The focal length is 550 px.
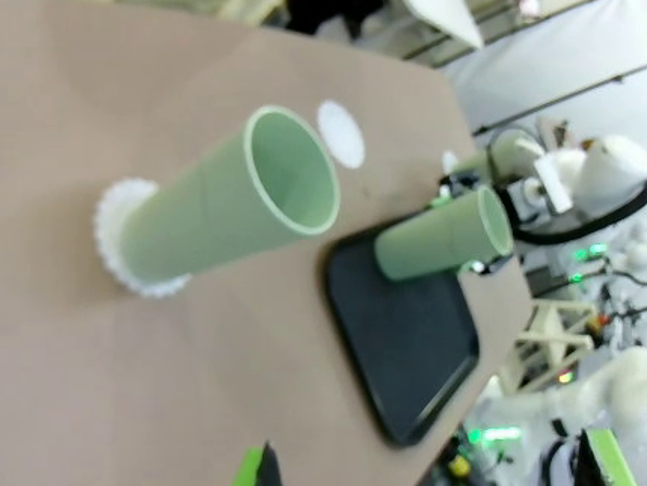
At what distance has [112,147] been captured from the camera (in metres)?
0.43

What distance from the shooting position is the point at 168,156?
1.584 ft

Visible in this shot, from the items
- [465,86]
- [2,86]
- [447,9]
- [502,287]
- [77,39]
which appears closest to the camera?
[2,86]

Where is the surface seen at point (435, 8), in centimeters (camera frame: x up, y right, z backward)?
(63.1, 28.6, -136.3)

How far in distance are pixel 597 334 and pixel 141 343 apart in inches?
95.92

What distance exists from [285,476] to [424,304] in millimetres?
375

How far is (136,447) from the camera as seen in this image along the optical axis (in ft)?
1.20

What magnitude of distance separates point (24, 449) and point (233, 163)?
0.23m

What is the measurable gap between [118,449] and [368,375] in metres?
0.31

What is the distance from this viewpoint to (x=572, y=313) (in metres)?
2.21

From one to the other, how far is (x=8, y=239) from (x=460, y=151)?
94.1cm

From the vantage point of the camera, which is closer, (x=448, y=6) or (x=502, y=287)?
(x=502, y=287)

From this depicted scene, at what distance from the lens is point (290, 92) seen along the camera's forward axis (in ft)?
2.20

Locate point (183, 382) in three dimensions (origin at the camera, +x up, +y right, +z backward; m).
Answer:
(-0.109, -0.113, -0.419)

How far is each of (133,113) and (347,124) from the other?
0.36m

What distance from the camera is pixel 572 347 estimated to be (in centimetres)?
212.3

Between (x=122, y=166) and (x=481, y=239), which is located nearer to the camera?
(x=122, y=166)

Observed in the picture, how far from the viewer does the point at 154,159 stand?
0.47m

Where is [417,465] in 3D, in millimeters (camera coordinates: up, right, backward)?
(-274, 111, -632)

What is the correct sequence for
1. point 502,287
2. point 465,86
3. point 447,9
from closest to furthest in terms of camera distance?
point 502,287 < point 447,9 < point 465,86

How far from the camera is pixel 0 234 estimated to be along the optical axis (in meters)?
0.33

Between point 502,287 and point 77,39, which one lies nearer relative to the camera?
point 77,39

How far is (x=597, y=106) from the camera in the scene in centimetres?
281.3
